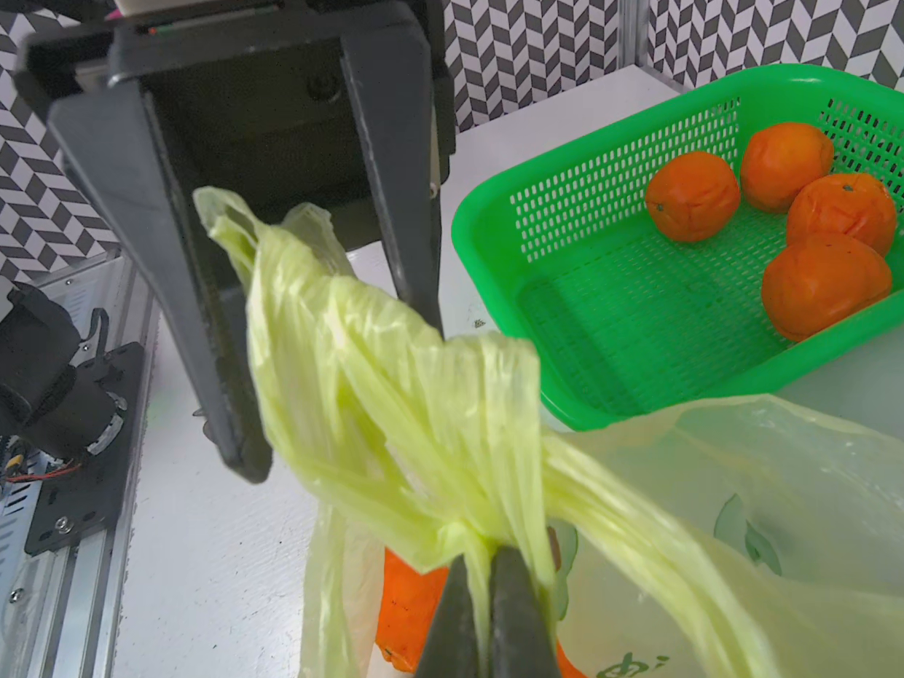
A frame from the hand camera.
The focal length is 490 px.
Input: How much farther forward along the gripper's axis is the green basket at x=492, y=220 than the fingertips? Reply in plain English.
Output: It's 36.8cm.
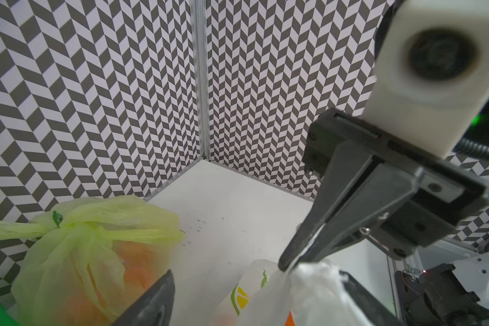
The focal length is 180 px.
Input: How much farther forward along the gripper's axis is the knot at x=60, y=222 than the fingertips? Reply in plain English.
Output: It's 14.5cm.
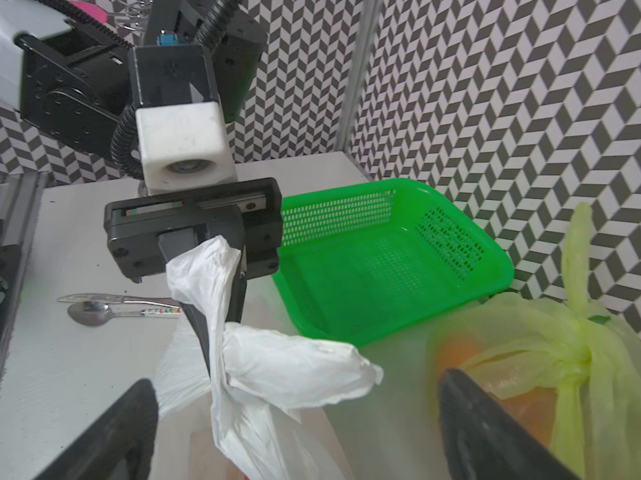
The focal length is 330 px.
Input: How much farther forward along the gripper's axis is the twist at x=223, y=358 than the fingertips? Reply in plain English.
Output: It's 3.5cm.
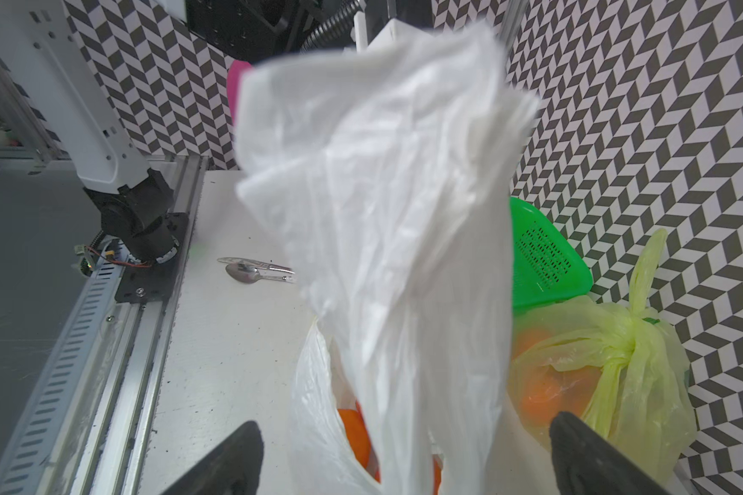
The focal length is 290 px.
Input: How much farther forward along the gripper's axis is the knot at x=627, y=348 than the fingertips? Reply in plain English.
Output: It's 20.2cm.
